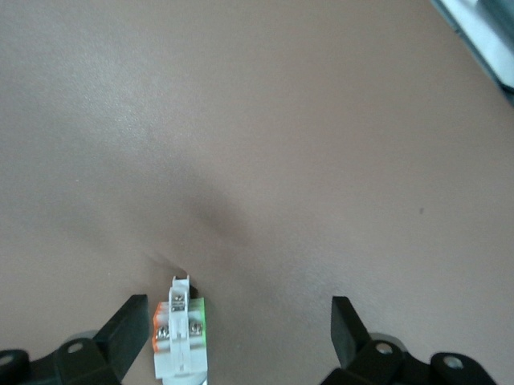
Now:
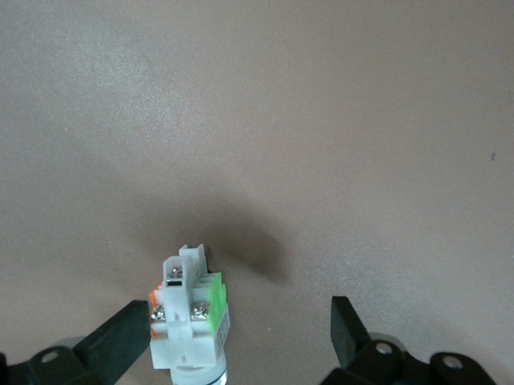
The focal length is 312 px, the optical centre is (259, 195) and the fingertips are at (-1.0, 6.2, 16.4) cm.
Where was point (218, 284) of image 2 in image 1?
[203, 307]
